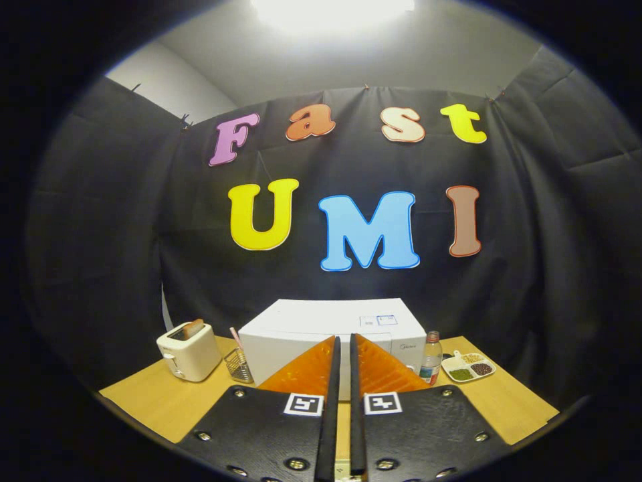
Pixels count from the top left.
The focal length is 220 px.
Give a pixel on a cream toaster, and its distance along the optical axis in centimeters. (188,351), 43 cm
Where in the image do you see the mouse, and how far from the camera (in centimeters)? There isn't a mouse in this view.
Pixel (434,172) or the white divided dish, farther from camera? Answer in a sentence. Pixel (434,172) is further.
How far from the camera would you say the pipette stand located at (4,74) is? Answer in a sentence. This photo doesn't show any pipette stand.
